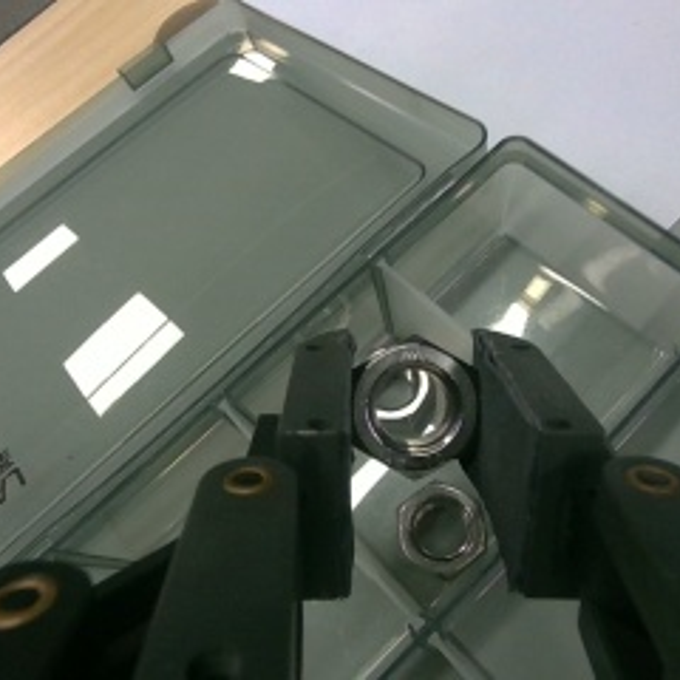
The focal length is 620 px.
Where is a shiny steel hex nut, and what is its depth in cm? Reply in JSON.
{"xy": [434, 556], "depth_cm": 15.3}
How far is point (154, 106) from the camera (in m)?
0.23
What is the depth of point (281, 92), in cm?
21.9
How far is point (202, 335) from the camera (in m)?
0.19
